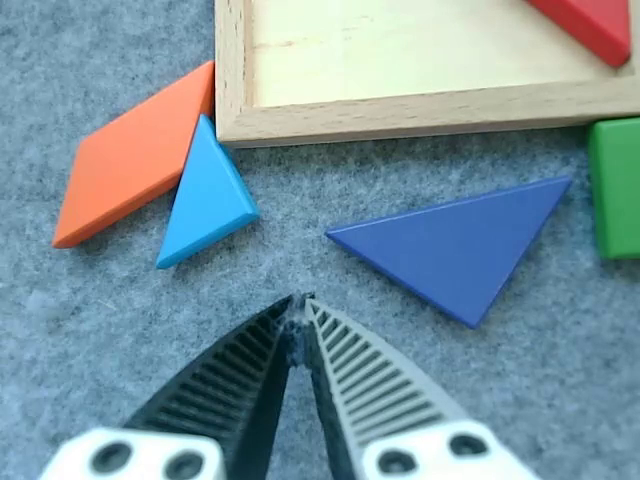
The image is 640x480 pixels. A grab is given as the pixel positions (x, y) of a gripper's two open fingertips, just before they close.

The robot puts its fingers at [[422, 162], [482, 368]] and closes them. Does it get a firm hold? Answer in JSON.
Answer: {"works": true}

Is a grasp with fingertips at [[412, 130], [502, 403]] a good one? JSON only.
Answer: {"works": false, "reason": "blocked"}

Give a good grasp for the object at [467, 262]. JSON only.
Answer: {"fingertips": [[430, 166], [476, 365]]}

